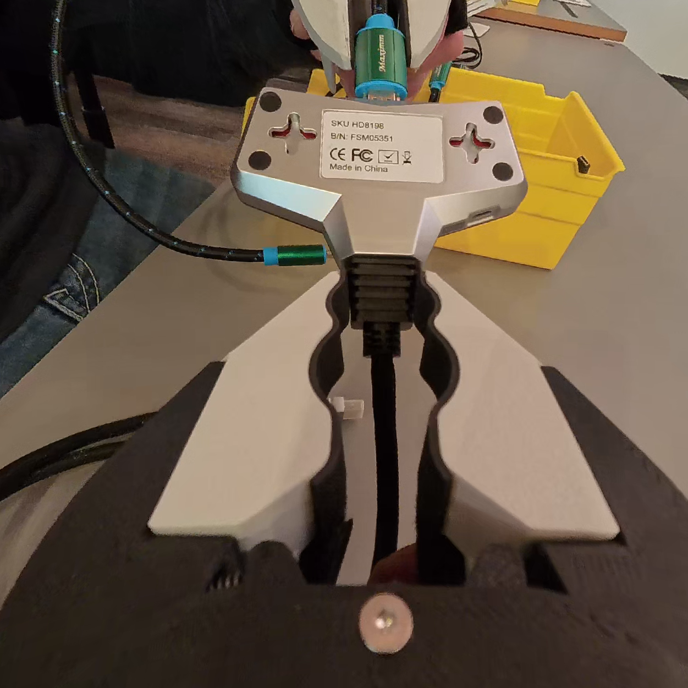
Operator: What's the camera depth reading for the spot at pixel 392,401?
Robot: 14.2 centimetres
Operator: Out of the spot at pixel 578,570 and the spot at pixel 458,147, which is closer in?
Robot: the spot at pixel 578,570
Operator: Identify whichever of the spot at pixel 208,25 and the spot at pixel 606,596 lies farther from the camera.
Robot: the spot at pixel 208,25
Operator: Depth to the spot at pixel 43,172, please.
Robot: 35.6 centimetres
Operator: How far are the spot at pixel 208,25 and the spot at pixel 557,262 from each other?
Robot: 34.3 centimetres
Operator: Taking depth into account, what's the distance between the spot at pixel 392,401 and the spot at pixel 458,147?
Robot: 8.8 centimetres
